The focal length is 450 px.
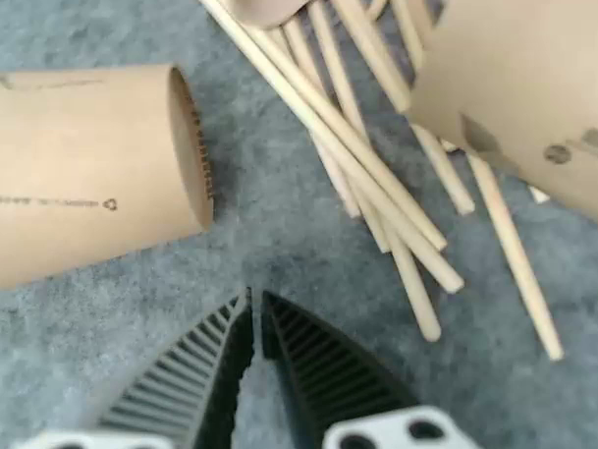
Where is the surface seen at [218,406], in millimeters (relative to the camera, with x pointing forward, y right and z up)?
(90, -16, -37)

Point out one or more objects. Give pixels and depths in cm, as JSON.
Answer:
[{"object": "chopsticks", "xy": [377, 185], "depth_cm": 13.3}]

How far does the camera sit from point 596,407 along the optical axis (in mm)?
130

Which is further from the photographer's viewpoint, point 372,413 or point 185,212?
point 185,212

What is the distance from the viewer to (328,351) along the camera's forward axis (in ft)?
0.333

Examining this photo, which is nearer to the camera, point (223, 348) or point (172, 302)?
point (223, 348)

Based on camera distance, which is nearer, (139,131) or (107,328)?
(139,131)

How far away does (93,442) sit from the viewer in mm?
70

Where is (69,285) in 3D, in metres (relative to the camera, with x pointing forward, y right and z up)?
(0.161, -0.083, -0.022)

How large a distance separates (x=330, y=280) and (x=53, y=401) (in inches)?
4.27

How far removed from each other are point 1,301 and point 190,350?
0.109 m

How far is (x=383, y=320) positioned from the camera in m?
0.144

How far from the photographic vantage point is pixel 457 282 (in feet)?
0.422

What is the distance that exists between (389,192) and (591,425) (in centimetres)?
8.9

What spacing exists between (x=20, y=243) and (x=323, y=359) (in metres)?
0.084

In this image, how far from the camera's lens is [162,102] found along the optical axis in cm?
11.7

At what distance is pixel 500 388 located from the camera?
0.440ft

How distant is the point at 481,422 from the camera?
13.4 centimetres
